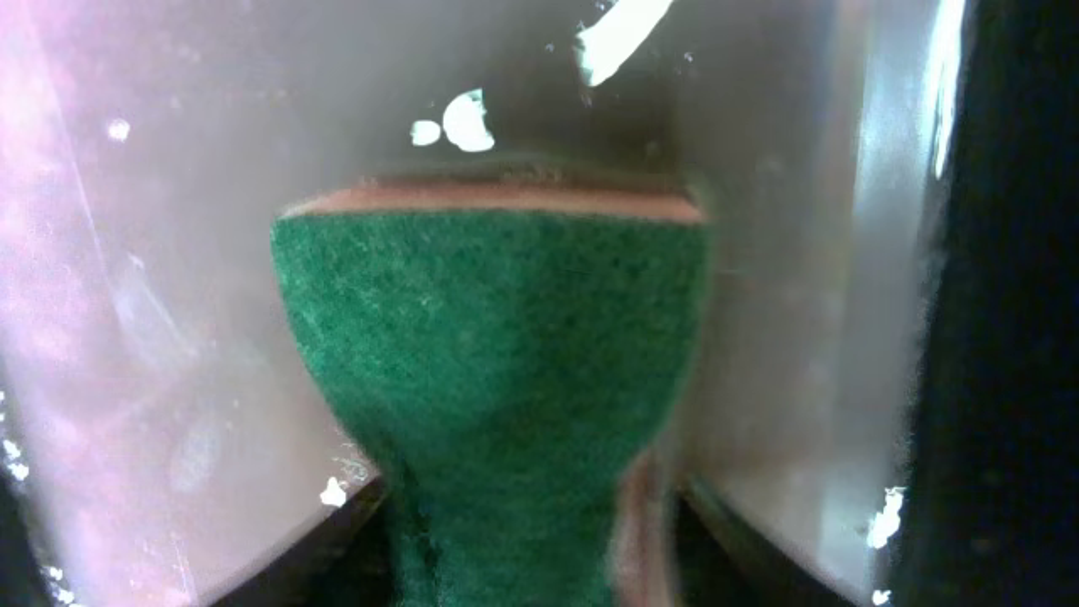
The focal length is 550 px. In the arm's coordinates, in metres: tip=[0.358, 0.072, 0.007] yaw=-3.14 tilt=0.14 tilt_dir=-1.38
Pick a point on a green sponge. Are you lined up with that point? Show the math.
Green sponge: at (493, 321)
Going straight down, the gripper lands at: (533, 502)
Offset right in the image ≈ -0.005 m
Offset up in the image ≈ 0.039 m
Image right, in the arm's axes = (cos(yaw), sin(yaw)) = (cos(-3.14), sin(-3.14)) = (-1.000, -0.002)
Image up, in the arm's axes = (-sin(yaw), cos(yaw)) = (0.002, -1.000)
Move = offset right × image right + offset up × image up = -0.005 × (-1.000, -0.002) + 0.039 × (0.002, -1.000) = (0.005, -0.039) m
Target = tip + move = (0.358, 0.072) + (0.005, -0.039) = (0.363, 0.033) m
Distance to move = √(0.005² + (-0.039)²) = 0.039 m
Lined up (within 0.02 m)? 0.039 ≥ 0.02, so no
